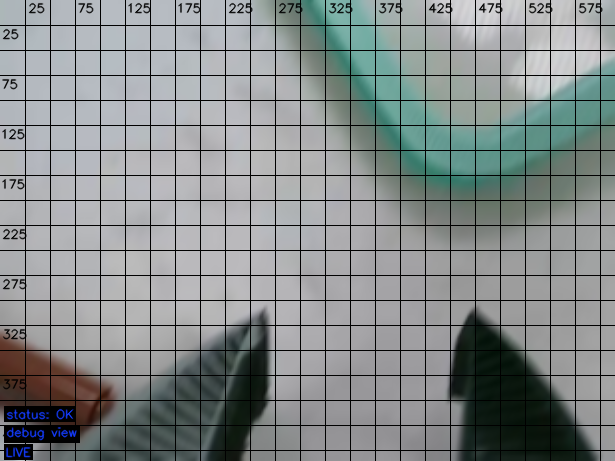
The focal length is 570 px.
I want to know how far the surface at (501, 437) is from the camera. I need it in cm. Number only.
9.2
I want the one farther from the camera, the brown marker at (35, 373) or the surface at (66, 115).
surface at (66, 115)
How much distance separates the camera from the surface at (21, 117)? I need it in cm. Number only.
18.3
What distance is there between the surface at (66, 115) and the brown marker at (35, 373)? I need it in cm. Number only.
7.9
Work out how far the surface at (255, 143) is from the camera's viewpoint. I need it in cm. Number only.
16.8
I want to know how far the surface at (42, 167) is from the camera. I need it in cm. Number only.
17.8
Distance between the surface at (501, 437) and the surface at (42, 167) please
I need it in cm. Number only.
15.1
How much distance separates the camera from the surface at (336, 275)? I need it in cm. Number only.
15.7
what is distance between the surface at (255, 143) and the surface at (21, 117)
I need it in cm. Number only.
7.8
